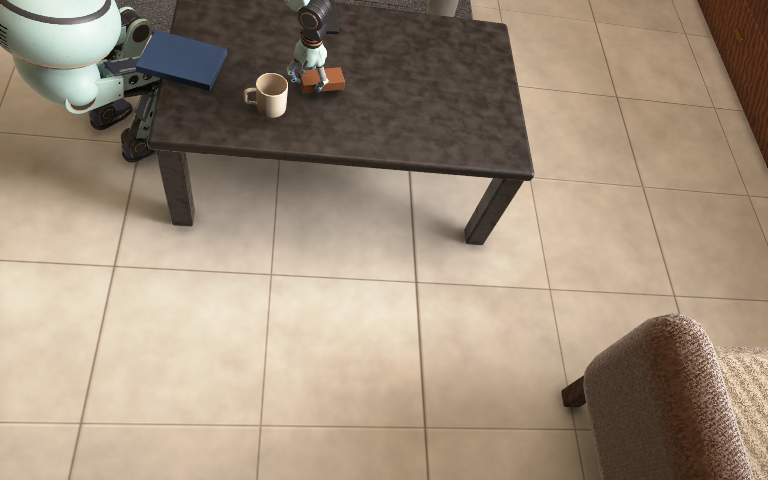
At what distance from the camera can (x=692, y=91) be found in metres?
2.935

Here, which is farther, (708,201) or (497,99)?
(708,201)

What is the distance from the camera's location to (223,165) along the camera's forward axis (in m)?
2.256

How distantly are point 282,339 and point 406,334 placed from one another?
409 millimetres

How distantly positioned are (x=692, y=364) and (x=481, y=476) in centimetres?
75.1

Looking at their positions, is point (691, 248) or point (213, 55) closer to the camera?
point (213, 55)

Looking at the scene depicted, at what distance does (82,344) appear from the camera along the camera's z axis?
72.78 inches

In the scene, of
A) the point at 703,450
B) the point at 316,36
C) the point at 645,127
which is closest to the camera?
the point at 703,450

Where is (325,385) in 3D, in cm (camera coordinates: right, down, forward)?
(-18.2, 45.4, 191.7)

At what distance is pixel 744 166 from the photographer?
2741mm

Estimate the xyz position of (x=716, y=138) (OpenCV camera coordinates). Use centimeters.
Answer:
(151.5, -46.2, 280.0)

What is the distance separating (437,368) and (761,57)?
2.163 meters

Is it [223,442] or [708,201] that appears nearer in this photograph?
[223,442]

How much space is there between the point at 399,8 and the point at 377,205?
3.547 feet

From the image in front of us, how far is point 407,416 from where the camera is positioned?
6.281 ft

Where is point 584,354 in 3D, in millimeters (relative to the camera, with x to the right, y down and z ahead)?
(695, 397, 2132)

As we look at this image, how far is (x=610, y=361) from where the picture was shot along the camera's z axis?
1630mm

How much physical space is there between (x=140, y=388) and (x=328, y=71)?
3.602ft

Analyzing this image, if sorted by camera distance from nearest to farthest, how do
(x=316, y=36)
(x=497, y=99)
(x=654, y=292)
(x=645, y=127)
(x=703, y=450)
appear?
1. (x=703, y=450)
2. (x=316, y=36)
3. (x=497, y=99)
4. (x=654, y=292)
5. (x=645, y=127)

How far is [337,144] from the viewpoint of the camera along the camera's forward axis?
5.909 ft

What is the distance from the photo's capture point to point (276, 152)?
175.1cm

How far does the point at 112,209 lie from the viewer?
2.088 metres

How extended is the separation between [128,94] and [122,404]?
3.149ft
